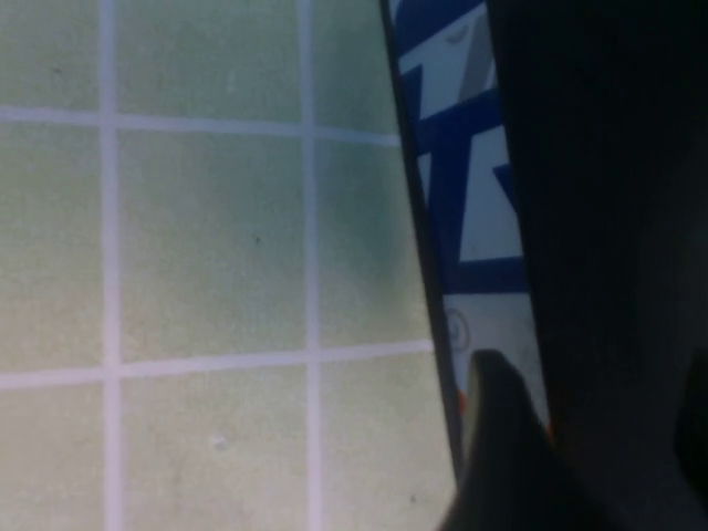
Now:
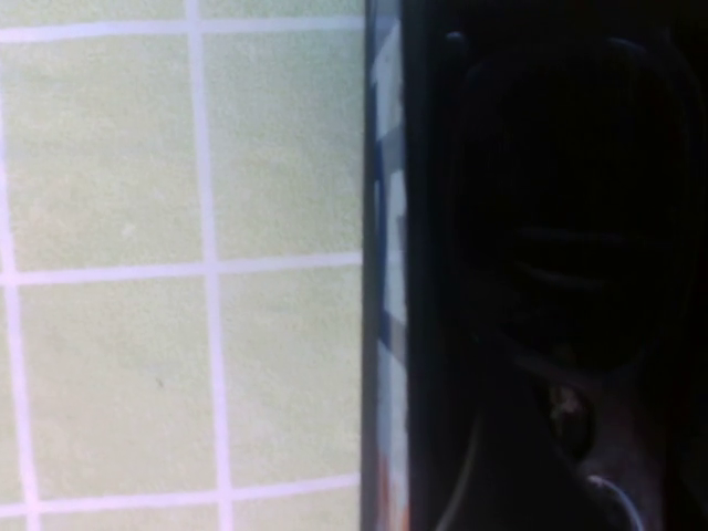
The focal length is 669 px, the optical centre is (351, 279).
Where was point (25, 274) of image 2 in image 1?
[125, 118]
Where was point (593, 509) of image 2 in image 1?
on the gripper
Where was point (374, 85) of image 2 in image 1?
out of view
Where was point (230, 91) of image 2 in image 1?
out of view
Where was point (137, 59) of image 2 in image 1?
out of view
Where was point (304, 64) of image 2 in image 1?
out of view
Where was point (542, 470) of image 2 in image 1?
on the gripper
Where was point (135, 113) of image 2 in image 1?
out of view
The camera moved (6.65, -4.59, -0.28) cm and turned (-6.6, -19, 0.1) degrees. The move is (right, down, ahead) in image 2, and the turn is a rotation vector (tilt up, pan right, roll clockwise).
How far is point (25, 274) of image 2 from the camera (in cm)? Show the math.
In image 1: (125, 118)
Lens distortion: small
Corrected for the turn = (125, 118) rotated by (6.6, 19, -0.1) degrees = (351, 45)
Parallax in x = 351 - 25 = 326 px
Pixels from centre = 351 - 351 = 0 px
Depth = (focal length × move right - pixels from centre × move ahead) / parallax = (669 × 6.65 - 0 × (-0.28)) / 326 = (4448.85 - 0) / 326 = 4448.85 / 326 = 13.6 cm
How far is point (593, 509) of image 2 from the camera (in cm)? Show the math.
In image 1: it moves with the camera, so can't triangulate
Depth ≈ 6.3 cm
